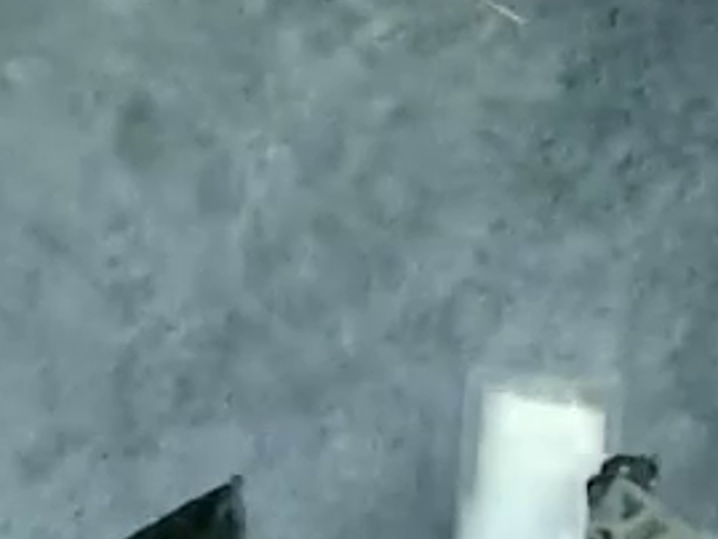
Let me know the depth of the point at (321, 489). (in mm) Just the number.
152
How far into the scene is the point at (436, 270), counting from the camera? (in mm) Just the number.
146
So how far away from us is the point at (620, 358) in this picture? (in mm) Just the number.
146
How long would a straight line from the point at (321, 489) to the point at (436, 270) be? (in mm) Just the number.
32
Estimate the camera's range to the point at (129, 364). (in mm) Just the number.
150
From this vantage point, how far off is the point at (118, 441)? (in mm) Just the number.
152
